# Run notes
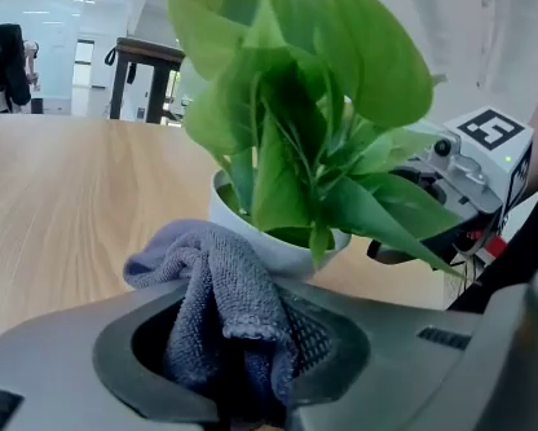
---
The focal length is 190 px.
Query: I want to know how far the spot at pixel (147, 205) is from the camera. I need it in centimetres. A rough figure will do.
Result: about 23 cm
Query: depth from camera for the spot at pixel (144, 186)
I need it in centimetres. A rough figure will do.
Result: about 25 cm
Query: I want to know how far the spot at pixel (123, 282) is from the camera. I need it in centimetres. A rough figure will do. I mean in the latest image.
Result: about 14 cm
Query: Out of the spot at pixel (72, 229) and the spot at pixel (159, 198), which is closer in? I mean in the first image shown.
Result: the spot at pixel (72, 229)
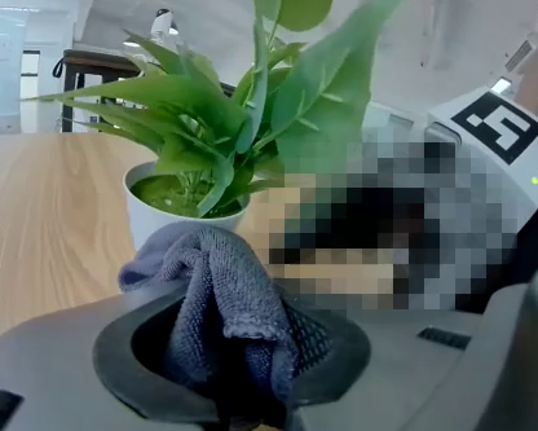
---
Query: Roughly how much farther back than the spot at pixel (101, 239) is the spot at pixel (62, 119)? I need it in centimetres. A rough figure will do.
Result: about 20 cm
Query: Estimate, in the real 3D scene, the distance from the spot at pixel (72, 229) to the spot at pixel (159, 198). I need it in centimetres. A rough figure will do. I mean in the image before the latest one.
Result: about 13 cm
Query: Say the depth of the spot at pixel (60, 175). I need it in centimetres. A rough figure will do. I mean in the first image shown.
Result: about 18 cm
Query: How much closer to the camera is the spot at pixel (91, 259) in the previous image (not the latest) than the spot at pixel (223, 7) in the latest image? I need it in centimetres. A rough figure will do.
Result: 269 cm
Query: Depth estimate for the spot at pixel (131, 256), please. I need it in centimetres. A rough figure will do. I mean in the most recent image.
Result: about 18 cm
